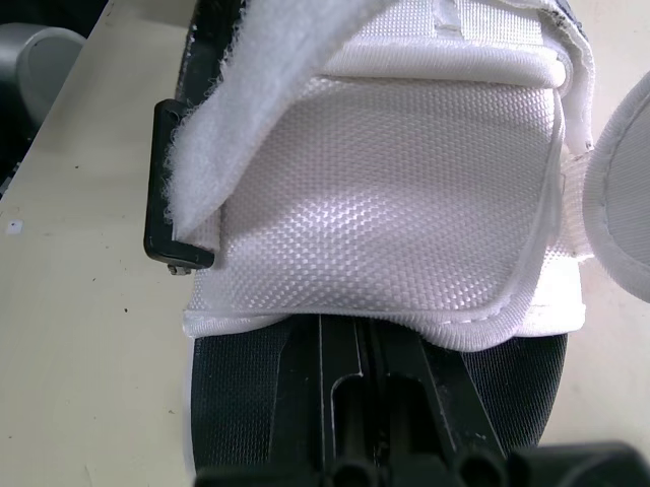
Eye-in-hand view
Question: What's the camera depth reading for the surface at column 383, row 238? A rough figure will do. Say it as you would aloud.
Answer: Seven centimetres.

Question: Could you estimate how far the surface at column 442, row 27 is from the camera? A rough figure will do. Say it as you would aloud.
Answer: Eight centimetres.

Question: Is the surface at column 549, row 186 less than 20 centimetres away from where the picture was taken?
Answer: Yes.

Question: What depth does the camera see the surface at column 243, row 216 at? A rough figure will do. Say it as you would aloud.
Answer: Seven centimetres.

